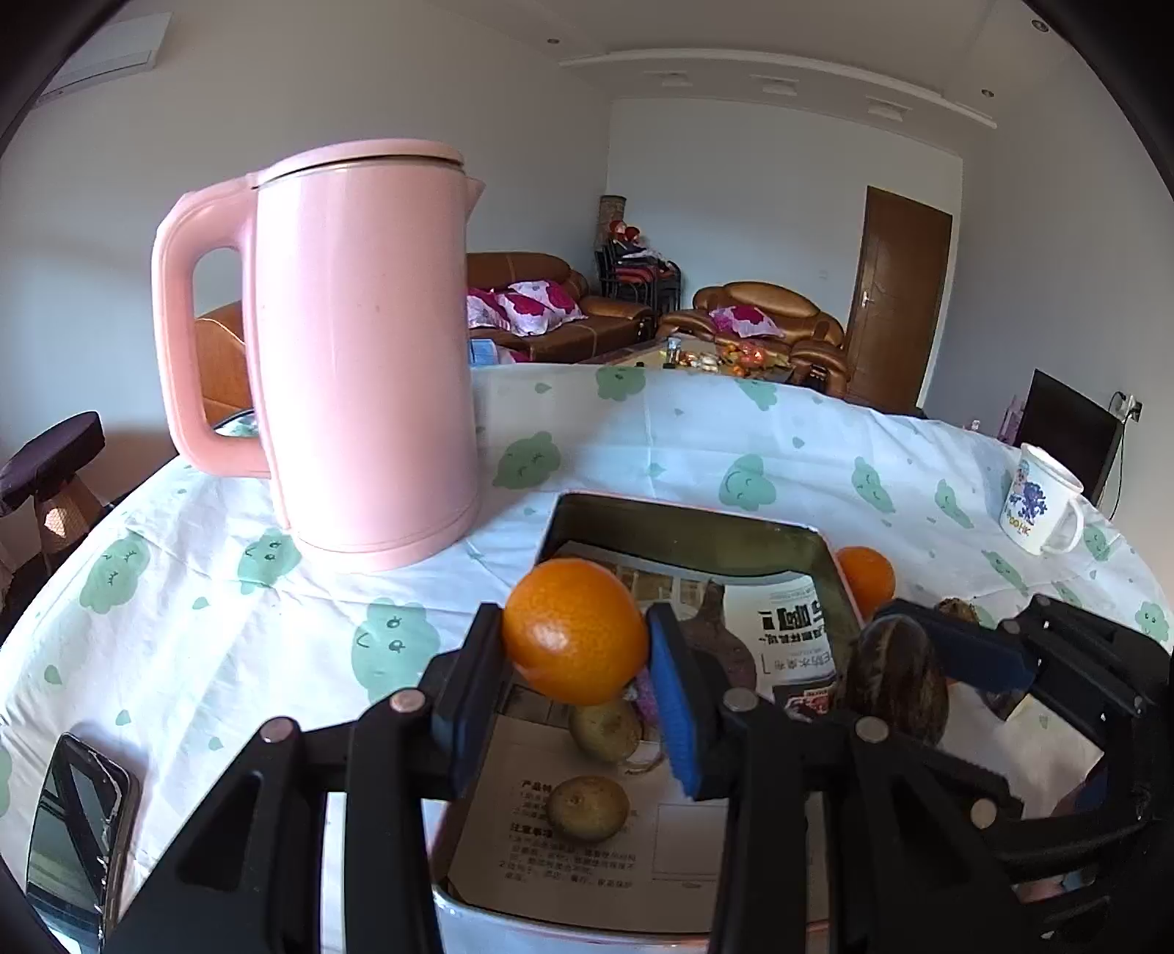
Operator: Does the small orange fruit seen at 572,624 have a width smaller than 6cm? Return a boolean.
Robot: true
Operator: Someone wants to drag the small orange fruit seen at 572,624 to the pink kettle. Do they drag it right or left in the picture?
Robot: left
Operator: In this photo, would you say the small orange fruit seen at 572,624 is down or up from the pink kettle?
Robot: down
